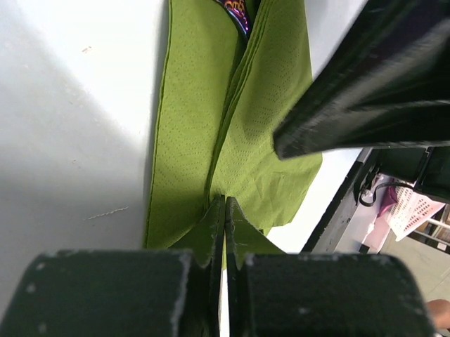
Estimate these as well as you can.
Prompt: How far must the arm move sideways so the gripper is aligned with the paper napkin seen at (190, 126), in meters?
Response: Just about 0.014 m to the left.

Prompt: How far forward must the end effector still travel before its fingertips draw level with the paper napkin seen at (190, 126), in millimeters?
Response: Around 6 mm to go.

